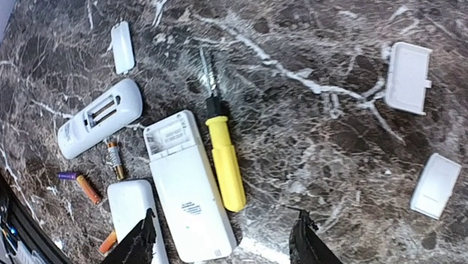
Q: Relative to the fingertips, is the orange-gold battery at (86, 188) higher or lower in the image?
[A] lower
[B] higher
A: [B] higher
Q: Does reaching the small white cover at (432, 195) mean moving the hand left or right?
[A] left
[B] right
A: [B] right
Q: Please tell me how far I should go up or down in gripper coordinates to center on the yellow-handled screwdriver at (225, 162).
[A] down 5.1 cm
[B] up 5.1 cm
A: [A] down 5.1 cm
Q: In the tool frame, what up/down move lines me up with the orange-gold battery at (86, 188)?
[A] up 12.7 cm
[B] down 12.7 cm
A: [B] down 12.7 cm
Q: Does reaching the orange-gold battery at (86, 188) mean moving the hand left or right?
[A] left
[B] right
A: [A] left
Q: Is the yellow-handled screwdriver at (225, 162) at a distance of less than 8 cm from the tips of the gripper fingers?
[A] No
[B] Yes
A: [A] No
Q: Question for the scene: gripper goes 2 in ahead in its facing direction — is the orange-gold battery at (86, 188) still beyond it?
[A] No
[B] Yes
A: [B] Yes
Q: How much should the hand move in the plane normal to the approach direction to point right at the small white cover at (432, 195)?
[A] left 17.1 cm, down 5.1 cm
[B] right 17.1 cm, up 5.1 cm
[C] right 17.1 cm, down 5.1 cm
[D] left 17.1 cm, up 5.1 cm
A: [C] right 17.1 cm, down 5.1 cm
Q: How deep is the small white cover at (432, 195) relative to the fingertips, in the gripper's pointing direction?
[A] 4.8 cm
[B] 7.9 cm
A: [A] 4.8 cm
